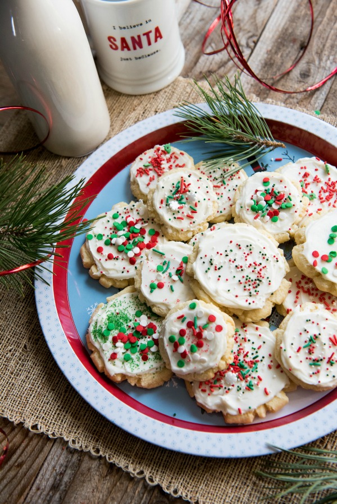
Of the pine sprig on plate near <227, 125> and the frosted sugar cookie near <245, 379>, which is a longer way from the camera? The pine sprig on plate
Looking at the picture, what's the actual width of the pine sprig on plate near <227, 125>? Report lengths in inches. Roughly 3.6 in
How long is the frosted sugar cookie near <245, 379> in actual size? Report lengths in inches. Roughly 3.0 in
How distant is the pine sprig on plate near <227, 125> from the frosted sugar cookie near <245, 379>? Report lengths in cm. Roughly 23.0 cm
